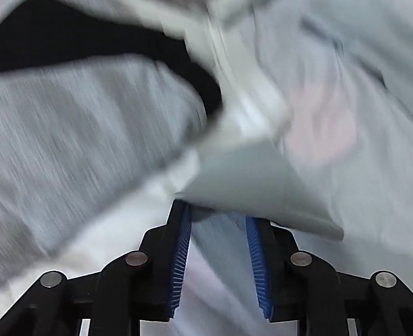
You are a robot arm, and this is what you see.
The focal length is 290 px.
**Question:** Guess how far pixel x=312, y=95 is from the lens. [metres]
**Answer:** Estimated at 0.22 m.

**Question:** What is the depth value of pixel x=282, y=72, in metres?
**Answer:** Its depth is about 0.23 m.

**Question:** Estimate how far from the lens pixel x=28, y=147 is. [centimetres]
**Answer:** The depth is 15 cm.

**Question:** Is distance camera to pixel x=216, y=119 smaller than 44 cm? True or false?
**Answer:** True.

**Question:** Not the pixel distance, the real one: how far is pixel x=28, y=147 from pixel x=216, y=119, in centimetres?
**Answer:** They're about 13 cm apart.

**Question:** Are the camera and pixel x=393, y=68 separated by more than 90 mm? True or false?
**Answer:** True.

